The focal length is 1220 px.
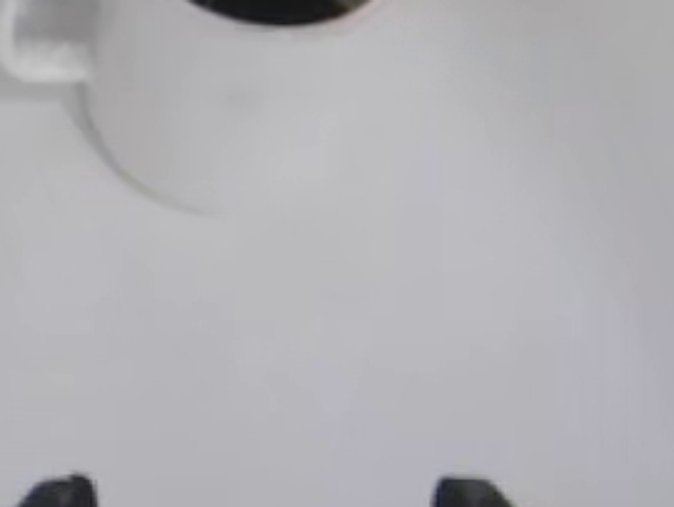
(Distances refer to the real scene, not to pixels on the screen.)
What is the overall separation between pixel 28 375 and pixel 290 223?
9.8 centimetres

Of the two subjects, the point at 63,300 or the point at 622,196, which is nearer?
the point at 63,300

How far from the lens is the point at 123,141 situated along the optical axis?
14.78 inches

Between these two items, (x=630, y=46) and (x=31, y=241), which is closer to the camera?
(x=31, y=241)

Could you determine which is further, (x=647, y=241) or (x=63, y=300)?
(x=647, y=241)

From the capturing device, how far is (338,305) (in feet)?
1.252

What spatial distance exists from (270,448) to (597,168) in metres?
0.161

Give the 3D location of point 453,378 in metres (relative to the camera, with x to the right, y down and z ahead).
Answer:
(0.035, 0.038, 0.378)

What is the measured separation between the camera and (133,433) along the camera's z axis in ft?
1.131

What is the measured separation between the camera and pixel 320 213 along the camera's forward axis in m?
0.398

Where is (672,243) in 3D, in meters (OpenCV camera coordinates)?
(0.112, -0.003, 0.424)

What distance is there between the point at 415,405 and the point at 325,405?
0.027 m

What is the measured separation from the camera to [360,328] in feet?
1.244

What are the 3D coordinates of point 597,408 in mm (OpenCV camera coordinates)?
(79, 47, 384)

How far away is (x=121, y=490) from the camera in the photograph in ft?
1.100

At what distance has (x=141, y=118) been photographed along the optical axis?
1.185 feet

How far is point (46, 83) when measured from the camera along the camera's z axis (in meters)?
0.400

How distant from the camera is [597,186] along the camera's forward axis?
0.429m

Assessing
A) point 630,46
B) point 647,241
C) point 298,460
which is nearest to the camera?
point 298,460

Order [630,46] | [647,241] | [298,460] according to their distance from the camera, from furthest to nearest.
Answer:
[630,46], [647,241], [298,460]

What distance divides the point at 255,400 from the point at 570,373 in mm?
100

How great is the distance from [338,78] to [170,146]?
0.055 meters
